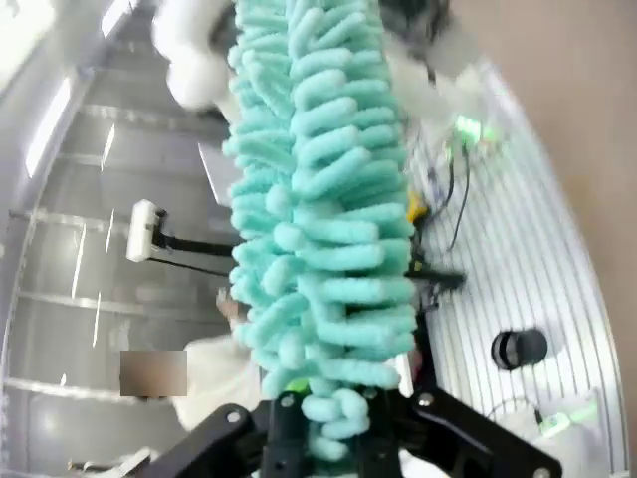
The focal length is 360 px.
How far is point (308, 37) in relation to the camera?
4.33 inches

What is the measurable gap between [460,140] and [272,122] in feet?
2.676

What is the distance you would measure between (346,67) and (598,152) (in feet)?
1.774

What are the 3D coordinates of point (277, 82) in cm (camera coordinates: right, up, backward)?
(-1.2, 5.8, -11.5)

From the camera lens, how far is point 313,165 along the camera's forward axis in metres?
0.110

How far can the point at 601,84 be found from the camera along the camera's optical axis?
1.306ft

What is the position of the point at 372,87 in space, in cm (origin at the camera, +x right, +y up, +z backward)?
(1.9, 5.3, -10.9)

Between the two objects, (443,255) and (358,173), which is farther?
(443,255)

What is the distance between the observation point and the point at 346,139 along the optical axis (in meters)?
0.104

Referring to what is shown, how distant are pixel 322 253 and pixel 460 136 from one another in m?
0.839

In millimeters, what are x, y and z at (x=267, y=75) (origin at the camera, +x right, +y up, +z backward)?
(-16, 60, -115)

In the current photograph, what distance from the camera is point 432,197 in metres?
0.914

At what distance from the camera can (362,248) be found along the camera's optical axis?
0.104 metres

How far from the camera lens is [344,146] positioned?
105 mm

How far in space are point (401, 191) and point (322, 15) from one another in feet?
0.225

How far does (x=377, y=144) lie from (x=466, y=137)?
0.799 meters

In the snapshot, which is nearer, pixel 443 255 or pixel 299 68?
pixel 299 68

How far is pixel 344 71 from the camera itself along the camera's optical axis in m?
0.109

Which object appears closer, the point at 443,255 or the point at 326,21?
the point at 326,21

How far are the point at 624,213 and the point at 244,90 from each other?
0.536 m

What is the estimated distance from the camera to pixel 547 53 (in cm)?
50.9
